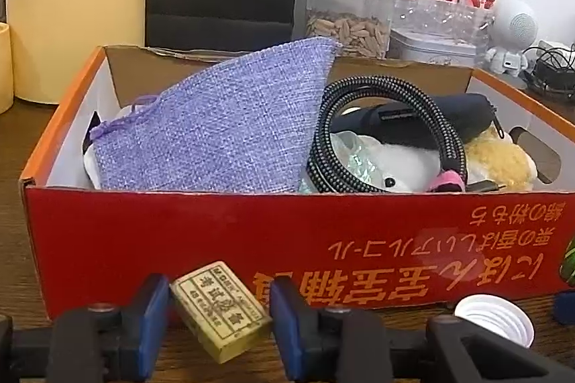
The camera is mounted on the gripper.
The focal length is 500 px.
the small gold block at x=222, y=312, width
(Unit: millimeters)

around 22 millimetres

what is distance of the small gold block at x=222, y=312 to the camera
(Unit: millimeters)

around 147 millimetres

